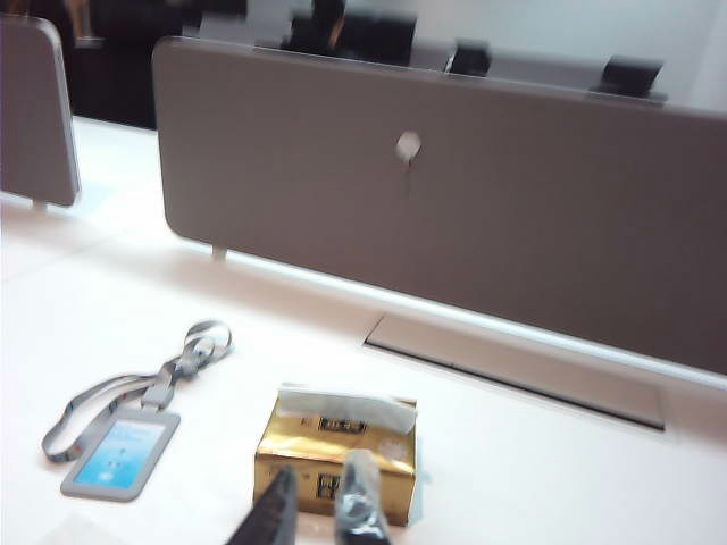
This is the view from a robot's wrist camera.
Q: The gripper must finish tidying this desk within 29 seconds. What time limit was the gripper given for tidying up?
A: It has 29 seconds to finish tidying the desk.
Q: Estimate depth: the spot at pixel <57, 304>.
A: The distance between the lens and the spot at pixel <57, 304> is 70.3cm.
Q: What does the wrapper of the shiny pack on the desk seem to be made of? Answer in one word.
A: Plastic
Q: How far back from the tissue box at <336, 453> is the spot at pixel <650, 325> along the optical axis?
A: The spot at pixel <650, 325> is more remote from the camera than the tissue box at <336, 453> by 24.3cm.
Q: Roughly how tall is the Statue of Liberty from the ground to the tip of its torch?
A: It stands about 93 metres tall, including its pedestal.
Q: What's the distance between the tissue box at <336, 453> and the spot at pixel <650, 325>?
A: Going straight from the tissue box at <336, 453> to the spot at pixel <650, 325> covers 46.7cm.
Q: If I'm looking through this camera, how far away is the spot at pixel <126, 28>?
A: Measured from the camera, the spot at pixel <126, 28> is 181.6cm away.
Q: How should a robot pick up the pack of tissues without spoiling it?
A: Grip it gently by its sides so the soft pack isn't crushed.
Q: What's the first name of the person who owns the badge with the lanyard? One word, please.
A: Unknown
